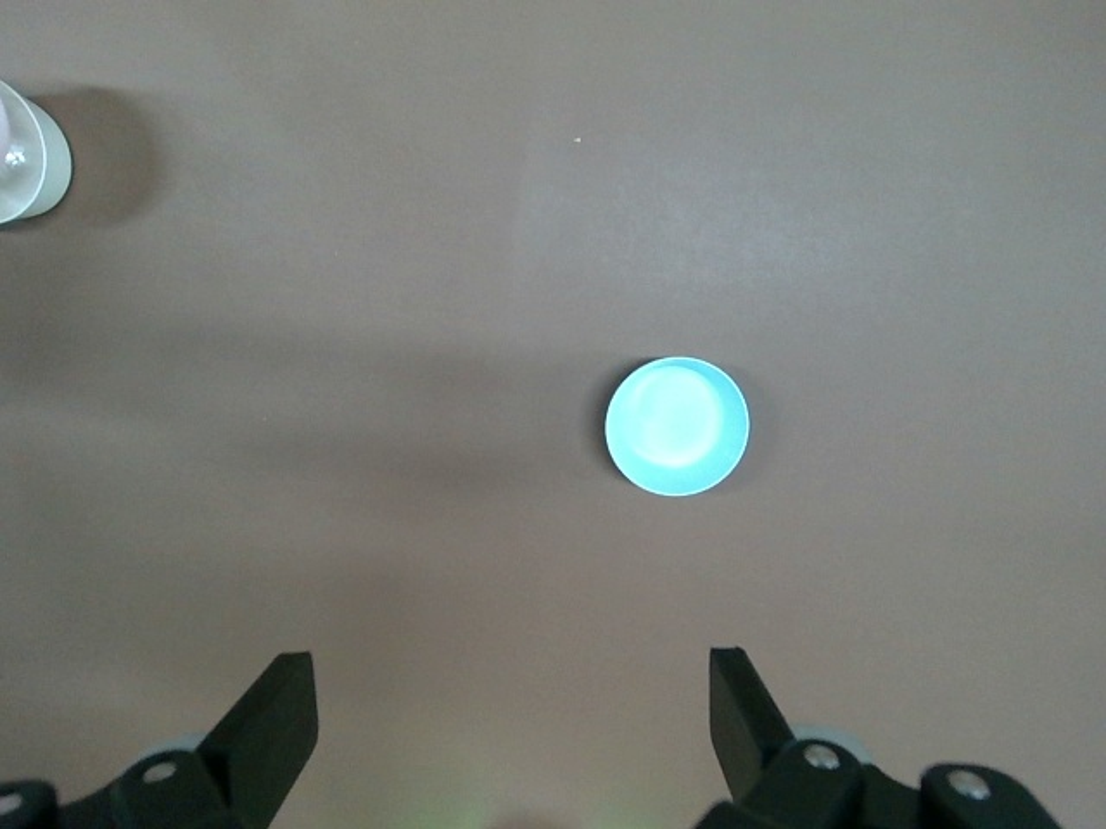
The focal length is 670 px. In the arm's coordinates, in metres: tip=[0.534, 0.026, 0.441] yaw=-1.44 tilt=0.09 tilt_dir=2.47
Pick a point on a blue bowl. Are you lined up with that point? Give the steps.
Blue bowl: pixel (678, 415)
Where the gripper would land: (574, 393)
Error right in the picture ~ 0.091 m
Error up in the picture ~ -0.018 m
Picture right, in the arm's axes = (cos(yaw), sin(yaw)) = (cos(-1.44), sin(-1.44)) = (0.130, -0.991)
Picture up, in the arm's axes = (-sin(yaw), cos(yaw)) = (0.991, 0.130)
Move = error right * picture right + error up * picture up = 0.091 * (0.130, -0.991) + (-0.018) * (0.991, 0.130) = (-0.006, -0.093) m
Goal = tip + move = (0.534, 0.026) + (-0.006, -0.093) = (0.528, -0.067) m
Length of the move = sqrt((-0.006)**2 + (-0.093)**2) = 0.093 m
Lined up (within 0.02 m)? 0.093 >= 0.02, so no
